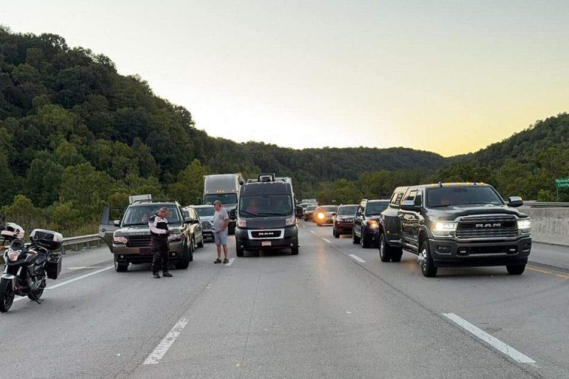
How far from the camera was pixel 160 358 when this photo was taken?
20.8 ft

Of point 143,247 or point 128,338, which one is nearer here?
point 128,338

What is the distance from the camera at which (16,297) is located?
11.3 metres

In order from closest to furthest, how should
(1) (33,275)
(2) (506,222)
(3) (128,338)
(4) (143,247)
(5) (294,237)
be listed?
(3) (128,338) → (1) (33,275) → (2) (506,222) → (4) (143,247) → (5) (294,237)

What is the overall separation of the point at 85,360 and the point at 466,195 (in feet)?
32.3

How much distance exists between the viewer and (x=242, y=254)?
20156mm

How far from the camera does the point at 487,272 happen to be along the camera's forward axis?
13.5 metres

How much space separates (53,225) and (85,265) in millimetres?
27371

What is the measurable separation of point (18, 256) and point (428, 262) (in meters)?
7.95

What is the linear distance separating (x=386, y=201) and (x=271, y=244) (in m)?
5.84

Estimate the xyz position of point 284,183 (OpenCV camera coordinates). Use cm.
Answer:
(0, -21, 2141)

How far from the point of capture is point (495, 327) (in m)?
7.58

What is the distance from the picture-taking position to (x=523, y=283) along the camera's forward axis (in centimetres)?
1151

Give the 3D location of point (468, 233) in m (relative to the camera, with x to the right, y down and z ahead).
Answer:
(3.73, 0.89, 11.95)

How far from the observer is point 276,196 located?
20953 millimetres

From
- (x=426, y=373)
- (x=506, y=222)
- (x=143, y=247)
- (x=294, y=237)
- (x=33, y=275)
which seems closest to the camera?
(x=426, y=373)

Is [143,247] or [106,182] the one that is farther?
[106,182]

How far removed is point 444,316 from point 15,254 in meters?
6.77

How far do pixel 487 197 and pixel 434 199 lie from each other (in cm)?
123

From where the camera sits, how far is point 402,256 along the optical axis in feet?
60.8

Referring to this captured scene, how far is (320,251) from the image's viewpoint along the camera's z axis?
2119 centimetres

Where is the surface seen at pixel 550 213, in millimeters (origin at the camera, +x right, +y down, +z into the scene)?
(14008, 1243, 30969)

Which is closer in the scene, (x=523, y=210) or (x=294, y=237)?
(x=294, y=237)
